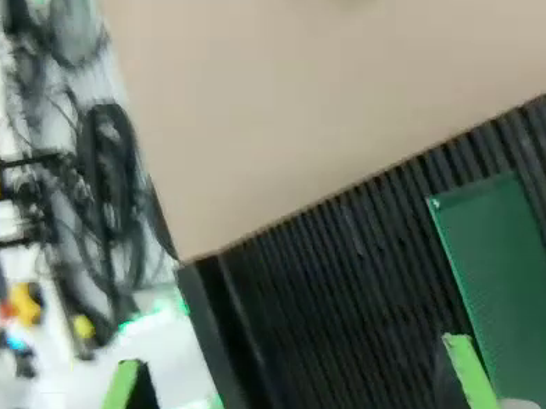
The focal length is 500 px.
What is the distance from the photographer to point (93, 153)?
2.602ft

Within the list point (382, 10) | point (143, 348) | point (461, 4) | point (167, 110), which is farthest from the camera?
point (143, 348)

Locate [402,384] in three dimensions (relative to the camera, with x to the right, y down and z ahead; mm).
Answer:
(81, 115, 299)

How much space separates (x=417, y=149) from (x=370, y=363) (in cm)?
14.3

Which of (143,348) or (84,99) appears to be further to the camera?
(84,99)

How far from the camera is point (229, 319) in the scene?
390 mm

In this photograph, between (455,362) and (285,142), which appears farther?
(285,142)

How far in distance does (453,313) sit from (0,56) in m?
1.220

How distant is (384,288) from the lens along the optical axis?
30.1 centimetres

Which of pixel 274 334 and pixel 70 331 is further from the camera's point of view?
pixel 70 331

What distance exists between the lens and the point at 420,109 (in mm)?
291

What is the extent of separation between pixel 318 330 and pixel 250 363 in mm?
74

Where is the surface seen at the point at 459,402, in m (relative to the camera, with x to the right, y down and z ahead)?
(0.044, 0.047, 0.107)

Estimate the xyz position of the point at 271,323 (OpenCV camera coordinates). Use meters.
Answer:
(-0.002, 0.090, 0.375)

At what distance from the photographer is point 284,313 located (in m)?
0.365

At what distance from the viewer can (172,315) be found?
2.223 ft

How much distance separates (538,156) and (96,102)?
743mm

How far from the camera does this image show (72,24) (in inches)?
34.44

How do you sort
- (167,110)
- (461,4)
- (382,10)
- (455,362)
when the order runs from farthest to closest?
(167,110)
(382,10)
(461,4)
(455,362)

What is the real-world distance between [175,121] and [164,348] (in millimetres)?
332

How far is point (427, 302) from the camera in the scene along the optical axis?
28.2 centimetres

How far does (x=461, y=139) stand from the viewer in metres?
0.256

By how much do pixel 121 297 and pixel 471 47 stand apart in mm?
705
